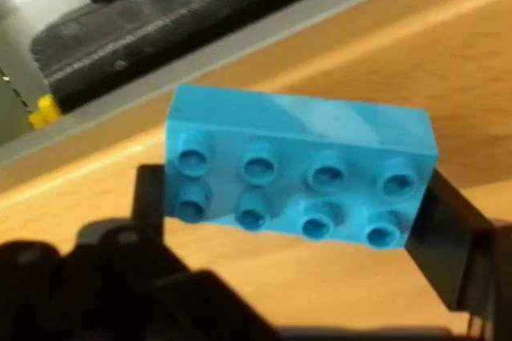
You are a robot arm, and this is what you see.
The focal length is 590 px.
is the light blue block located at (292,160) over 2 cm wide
yes
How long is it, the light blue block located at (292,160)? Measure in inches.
2.5
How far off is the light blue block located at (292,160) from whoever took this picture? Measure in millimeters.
141
